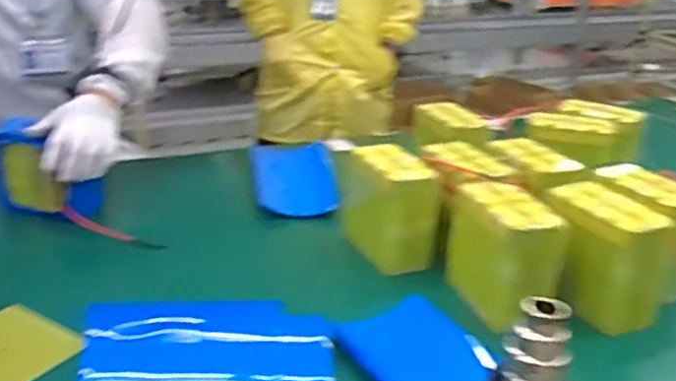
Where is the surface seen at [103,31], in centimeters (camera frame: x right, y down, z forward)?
(-39.6, -26.8, 115.0)

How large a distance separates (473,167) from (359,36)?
2.889 ft

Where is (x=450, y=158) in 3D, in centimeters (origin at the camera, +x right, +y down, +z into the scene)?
(16.1, -4.6, 102.1)

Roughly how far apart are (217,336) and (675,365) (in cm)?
54.5

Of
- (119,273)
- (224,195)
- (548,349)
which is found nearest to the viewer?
(548,349)

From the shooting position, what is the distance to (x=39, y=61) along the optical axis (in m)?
1.245

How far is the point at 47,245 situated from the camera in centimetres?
96.3

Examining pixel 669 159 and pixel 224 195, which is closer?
pixel 224 195

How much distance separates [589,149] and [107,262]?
2.500ft

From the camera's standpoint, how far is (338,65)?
178.0 centimetres

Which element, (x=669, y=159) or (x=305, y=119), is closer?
(x=669, y=159)

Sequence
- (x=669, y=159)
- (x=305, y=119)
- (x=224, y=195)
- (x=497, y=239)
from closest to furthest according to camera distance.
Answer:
1. (x=497, y=239)
2. (x=224, y=195)
3. (x=669, y=159)
4. (x=305, y=119)

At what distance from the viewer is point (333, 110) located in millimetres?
1816

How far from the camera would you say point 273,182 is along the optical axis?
1184mm

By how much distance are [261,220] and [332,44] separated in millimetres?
803

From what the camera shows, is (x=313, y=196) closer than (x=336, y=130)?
Yes

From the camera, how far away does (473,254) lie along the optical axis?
2.873 feet

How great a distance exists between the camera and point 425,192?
955 mm

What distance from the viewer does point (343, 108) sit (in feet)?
6.017

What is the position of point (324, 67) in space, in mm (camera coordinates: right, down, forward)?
(-37, -314, 1772)

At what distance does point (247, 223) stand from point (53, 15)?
540 millimetres

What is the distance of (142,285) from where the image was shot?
937 millimetres

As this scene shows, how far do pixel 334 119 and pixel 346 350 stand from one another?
1116mm
